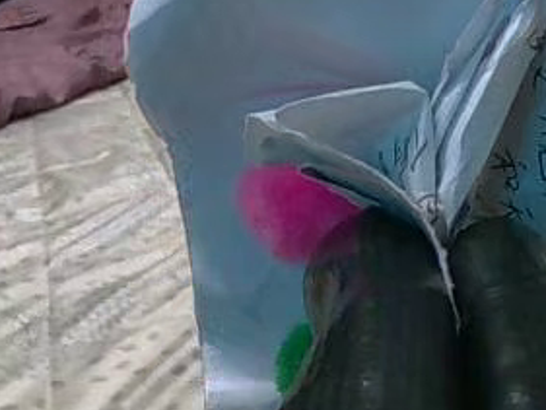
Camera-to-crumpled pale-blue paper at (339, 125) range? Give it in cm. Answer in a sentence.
The camera sees the crumpled pale-blue paper at (339, 125) at a depth of 10.7 cm.

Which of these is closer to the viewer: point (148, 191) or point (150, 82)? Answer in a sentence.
Out of point (148, 191) and point (150, 82), closest to the camera is point (150, 82).

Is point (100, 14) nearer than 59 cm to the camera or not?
no

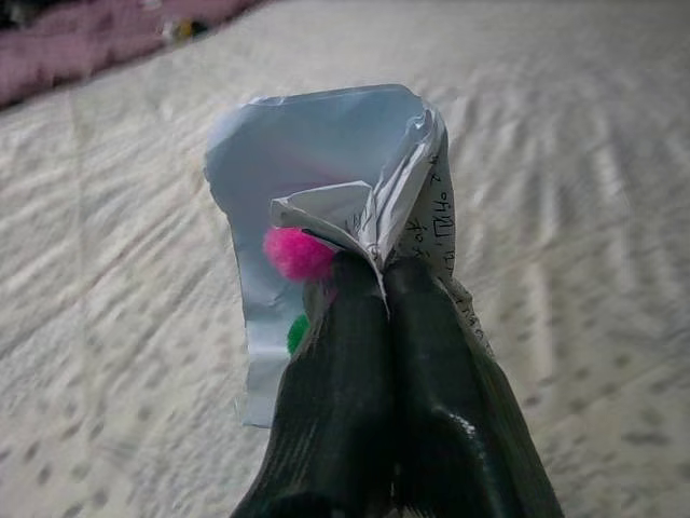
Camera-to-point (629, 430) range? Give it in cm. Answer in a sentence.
The camera sees point (629, 430) at a depth of 19.9 cm.

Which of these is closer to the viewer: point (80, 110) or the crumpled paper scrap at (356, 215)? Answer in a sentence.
Out of point (80, 110) and the crumpled paper scrap at (356, 215), closest to the camera is the crumpled paper scrap at (356, 215).

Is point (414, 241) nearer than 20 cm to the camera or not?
yes

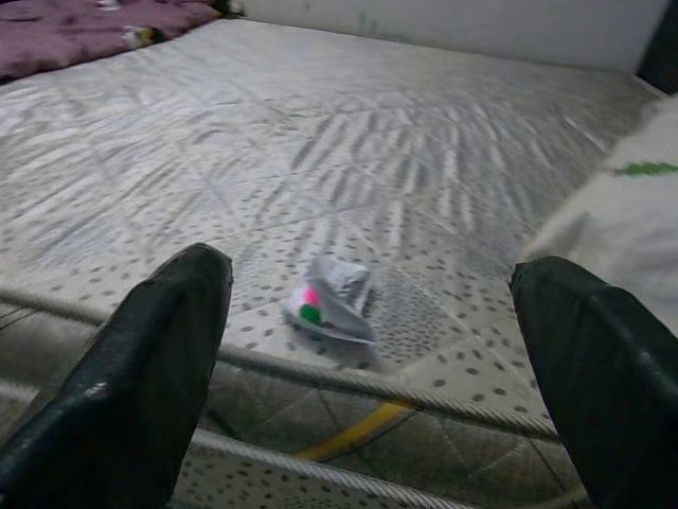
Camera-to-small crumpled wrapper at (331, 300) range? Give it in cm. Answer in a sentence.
The camera sees the small crumpled wrapper at (331, 300) at a depth of 31.2 cm.

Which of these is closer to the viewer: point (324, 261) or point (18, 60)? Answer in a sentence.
Out of point (324, 261) and point (18, 60), closest to the camera is point (324, 261).

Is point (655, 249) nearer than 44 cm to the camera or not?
yes

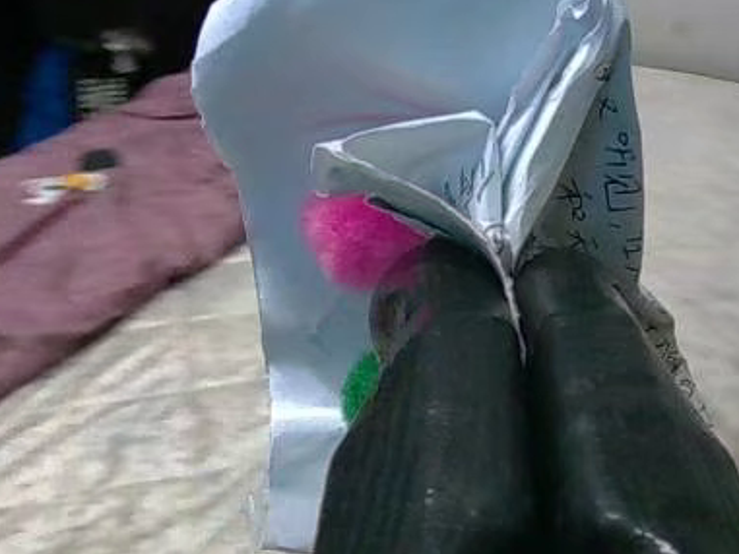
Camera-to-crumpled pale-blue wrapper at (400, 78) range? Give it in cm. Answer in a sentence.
The camera sees the crumpled pale-blue wrapper at (400, 78) at a depth of 10.9 cm.

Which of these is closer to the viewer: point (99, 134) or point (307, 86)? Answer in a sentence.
Out of point (99, 134) and point (307, 86), closest to the camera is point (307, 86).

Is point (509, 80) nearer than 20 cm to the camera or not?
yes

